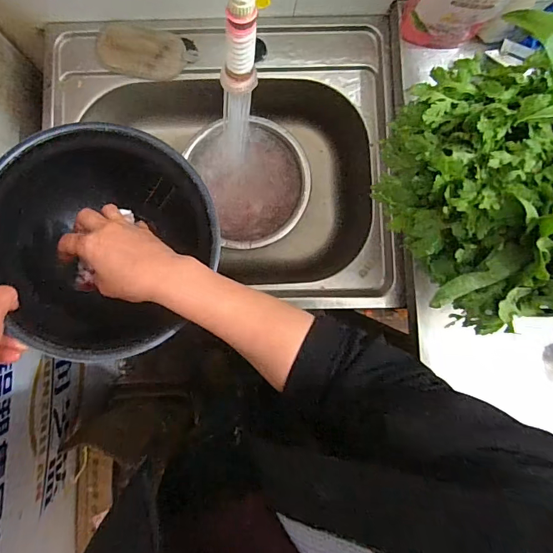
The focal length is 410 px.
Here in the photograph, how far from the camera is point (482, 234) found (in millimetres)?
395

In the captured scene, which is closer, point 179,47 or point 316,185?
point 179,47

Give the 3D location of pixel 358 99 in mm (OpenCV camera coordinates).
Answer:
(120, -267, 592)

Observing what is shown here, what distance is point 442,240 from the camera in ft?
1.44

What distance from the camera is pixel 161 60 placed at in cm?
53.4

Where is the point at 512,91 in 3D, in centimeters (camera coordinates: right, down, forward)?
(21.7, -17.6, 38.8)

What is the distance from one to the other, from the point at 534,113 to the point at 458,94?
68mm

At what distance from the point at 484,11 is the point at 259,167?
35.2cm

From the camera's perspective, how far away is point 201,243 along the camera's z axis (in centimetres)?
45.0

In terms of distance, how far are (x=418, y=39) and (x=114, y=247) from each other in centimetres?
47.2

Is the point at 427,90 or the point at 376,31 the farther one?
the point at 376,31

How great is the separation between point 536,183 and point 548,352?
0.30m

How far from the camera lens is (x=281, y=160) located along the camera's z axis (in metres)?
0.66

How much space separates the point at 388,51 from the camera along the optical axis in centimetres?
57.5

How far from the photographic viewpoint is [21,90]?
22.83 inches

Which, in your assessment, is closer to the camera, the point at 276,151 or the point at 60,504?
the point at 276,151

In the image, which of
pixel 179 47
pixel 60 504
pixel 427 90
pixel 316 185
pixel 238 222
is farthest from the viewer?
pixel 60 504

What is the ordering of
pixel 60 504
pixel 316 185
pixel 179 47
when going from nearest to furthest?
pixel 179 47 → pixel 316 185 → pixel 60 504

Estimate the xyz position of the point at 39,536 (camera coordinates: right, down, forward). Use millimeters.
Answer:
(-434, 458, 783)

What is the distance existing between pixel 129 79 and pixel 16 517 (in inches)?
28.29

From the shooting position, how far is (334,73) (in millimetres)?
583

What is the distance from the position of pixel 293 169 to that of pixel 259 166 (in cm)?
5.6

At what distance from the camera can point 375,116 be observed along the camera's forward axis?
599mm
